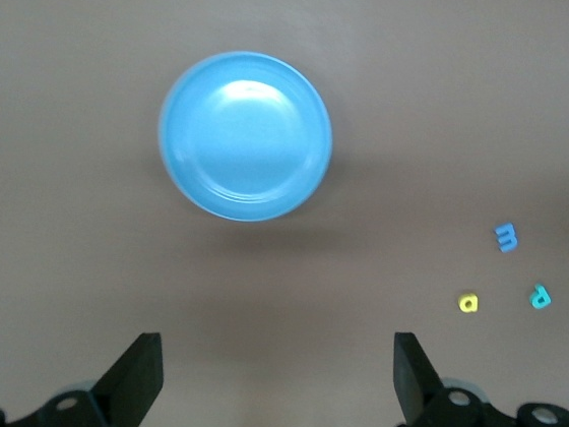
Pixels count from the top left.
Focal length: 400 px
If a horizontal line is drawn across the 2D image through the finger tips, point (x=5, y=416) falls below it.
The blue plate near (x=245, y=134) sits 474 mm from the camera.
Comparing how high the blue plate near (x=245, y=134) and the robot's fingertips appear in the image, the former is higher.
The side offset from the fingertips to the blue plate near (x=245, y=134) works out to 61 mm left.
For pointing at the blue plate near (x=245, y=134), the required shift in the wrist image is up.
